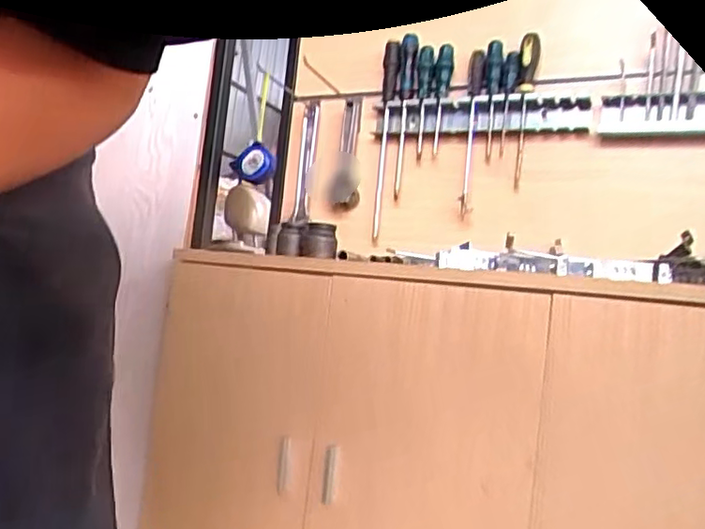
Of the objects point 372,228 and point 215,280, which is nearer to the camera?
point 215,280

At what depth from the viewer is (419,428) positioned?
76.1 centimetres

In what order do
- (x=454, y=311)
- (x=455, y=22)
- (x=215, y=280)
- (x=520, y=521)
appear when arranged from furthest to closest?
(x=455, y=22) → (x=215, y=280) → (x=454, y=311) → (x=520, y=521)

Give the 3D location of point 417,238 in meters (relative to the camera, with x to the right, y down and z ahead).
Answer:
(0.110, -0.043, 1.061)

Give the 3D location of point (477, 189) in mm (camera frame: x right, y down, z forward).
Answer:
(202, -120, 1018)

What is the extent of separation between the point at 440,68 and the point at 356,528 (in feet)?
2.42

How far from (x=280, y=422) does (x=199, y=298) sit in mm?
221

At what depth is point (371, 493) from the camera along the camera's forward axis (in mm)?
785

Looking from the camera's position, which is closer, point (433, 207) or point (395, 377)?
point (395, 377)

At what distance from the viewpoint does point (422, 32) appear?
3.577 feet

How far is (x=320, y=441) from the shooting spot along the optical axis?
82.5 centimetres

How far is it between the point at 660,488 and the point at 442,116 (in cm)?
65.1

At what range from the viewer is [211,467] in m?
0.90

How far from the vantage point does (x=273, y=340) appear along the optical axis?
2.892 feet

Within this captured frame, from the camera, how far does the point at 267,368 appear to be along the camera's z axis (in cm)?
87.9

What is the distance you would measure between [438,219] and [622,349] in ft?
1.38

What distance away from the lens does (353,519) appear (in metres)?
0.79

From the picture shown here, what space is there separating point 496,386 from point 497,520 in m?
0.14

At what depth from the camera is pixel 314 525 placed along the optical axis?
81.6cm

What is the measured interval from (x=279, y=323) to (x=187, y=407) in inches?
7.71

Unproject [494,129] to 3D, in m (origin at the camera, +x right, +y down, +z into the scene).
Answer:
(0.230, -0.218, 1.021)

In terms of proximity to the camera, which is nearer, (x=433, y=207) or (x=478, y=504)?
(x=478, y=504)

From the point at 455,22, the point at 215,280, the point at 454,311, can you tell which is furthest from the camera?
the point at 455,22
